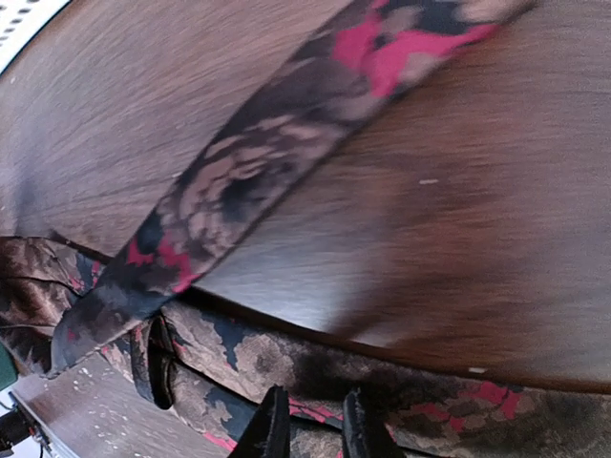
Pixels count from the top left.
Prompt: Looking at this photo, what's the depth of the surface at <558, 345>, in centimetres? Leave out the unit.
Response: 6.9

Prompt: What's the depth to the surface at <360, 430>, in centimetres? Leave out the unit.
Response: 6.5

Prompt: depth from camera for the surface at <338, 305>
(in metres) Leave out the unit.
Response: 0.091

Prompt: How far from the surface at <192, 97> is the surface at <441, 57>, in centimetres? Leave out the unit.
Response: 7.7

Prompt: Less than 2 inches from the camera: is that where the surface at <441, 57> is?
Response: No

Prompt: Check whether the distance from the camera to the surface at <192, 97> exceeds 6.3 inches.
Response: No

